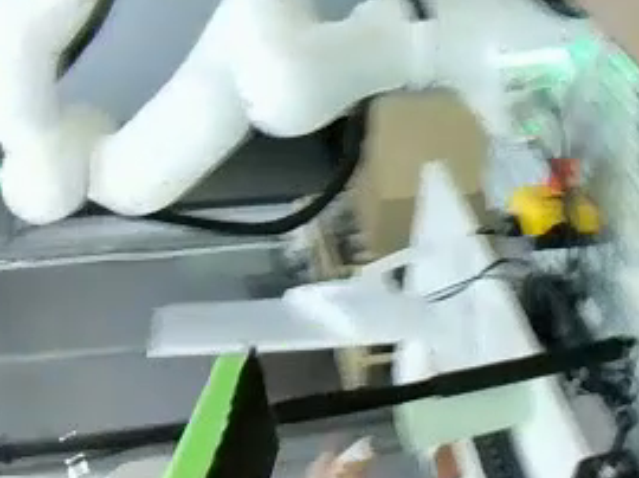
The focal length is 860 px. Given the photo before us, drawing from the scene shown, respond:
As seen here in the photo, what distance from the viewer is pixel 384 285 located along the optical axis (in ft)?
4.17

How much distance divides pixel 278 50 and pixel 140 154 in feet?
0.63

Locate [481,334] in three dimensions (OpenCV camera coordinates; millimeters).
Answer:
(231, 141, 1222)

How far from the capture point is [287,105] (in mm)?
889

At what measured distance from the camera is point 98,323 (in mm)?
3693

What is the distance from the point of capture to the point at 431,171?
138.2 centimetres

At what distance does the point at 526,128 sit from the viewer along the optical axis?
98.3cm

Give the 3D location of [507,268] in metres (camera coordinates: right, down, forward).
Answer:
(0.255, 0.042, 1.154)

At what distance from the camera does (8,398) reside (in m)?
3.39

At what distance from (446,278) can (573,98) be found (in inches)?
17.16

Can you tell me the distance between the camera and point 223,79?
0.91 metres

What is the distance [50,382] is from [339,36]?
2.92 meters

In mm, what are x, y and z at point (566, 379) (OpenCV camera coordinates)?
(307, 183, 1048)

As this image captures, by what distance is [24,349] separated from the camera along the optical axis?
3.55 metres

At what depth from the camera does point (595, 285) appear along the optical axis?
99.2cm

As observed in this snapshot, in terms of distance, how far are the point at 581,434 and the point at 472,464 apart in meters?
0.34
